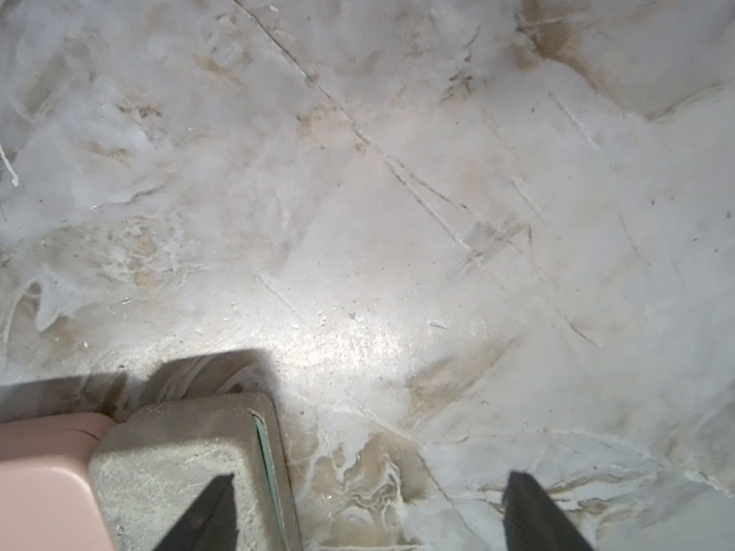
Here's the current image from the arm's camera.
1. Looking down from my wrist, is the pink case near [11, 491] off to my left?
yep
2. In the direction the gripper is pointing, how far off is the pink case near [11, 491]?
Looking down the gripper's axis, the fingertips are behind the pink case near [11, 491] by 2.2 inches.
